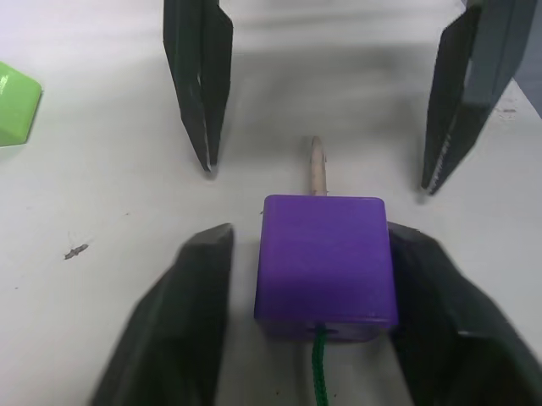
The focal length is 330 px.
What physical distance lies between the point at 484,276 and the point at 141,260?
98 mm

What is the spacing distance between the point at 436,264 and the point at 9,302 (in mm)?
115

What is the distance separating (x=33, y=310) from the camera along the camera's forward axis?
9.3 centimetres

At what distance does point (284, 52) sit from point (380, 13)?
5.1 cm

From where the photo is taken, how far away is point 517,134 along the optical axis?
0.12 meters

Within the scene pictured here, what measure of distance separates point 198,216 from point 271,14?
107 millimetres

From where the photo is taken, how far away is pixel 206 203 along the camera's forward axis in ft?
0.35

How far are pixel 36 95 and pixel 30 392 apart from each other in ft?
0.36

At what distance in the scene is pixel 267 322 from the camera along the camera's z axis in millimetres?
70

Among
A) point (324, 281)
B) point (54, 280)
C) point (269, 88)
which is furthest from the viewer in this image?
point (269, 88)

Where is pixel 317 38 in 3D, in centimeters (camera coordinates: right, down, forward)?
(2.0, -7.2, 14.6)

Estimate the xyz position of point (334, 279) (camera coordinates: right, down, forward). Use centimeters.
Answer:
(1.3, 1.6, 7.0)

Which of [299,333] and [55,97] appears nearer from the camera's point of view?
[299,333]

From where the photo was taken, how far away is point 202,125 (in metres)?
0.10

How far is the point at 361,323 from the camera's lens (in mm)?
66

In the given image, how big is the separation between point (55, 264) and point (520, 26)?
0.14 meters

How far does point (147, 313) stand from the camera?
2.56 inches

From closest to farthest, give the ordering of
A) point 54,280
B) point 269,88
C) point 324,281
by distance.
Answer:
1. point 324,281
2. point 54,280
3. point 269,88

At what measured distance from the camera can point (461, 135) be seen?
89mm

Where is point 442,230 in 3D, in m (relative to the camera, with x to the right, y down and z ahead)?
(0.051, 0.009, 0.099)

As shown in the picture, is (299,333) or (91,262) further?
(91,262)

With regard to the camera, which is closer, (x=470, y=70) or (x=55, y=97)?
(x=470, y=70)

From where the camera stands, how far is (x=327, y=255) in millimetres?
73
